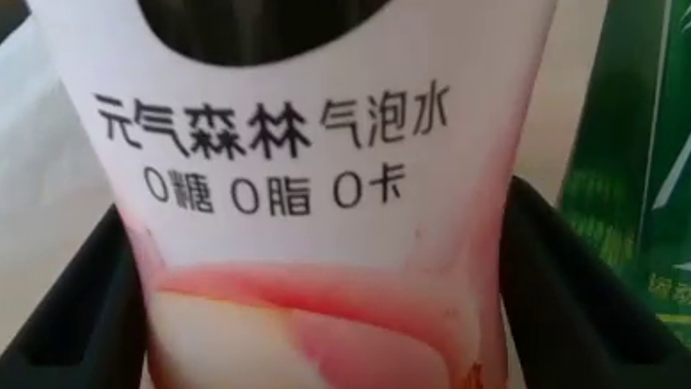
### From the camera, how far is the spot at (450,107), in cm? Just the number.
6.4

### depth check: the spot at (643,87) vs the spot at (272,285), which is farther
spot at (643,87)

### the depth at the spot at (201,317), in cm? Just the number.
7.8

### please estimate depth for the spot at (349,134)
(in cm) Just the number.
6.2

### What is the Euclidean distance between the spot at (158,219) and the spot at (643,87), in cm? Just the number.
8.8

